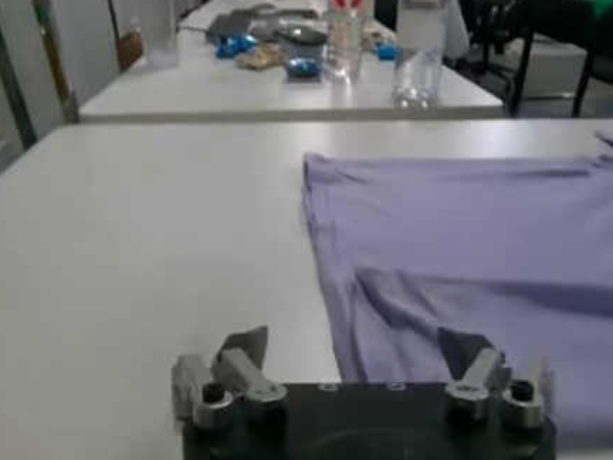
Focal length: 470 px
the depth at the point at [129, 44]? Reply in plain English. The photo places the point at [129, 44] at a depth of 275.3 cm.
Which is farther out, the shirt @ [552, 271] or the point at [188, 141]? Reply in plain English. Between the shirt @ [552, 271] and the point at [188, 141], the more distant from the lens is the point at [188, 141].
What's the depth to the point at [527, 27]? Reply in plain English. The range from the camera to the point at [527, 27] is 279.7 cm.
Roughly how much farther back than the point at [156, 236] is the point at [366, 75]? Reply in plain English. Depth-wise, the point at [366, 75] exceeds the point at [156, 236] by 43.0 cm.
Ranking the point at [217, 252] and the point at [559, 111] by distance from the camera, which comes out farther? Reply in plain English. Between the point at [217, 252] and the point at [559, 111], the one lying at greater depth is the point at [559, 111].
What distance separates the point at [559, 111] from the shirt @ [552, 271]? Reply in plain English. The direct distance between the point at [559, 111] and the shirt @ [552, 271] works out to 335.7 cm.
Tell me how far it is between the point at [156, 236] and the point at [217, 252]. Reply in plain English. Straight-line distance, the point at [156, 236] to the point at [217, 252]: 5.4 cm.
